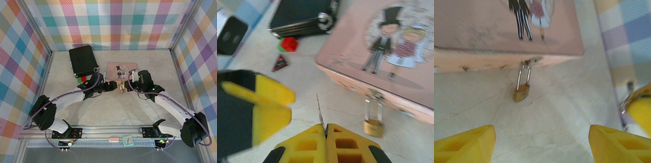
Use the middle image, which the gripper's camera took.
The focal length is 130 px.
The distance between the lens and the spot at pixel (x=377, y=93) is 189 mm.
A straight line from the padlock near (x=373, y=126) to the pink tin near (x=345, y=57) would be 122 mm long.
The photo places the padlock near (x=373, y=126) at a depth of 218 mm.
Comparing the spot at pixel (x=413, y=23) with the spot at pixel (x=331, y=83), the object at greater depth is the spot at pixel (x=331, y=83).
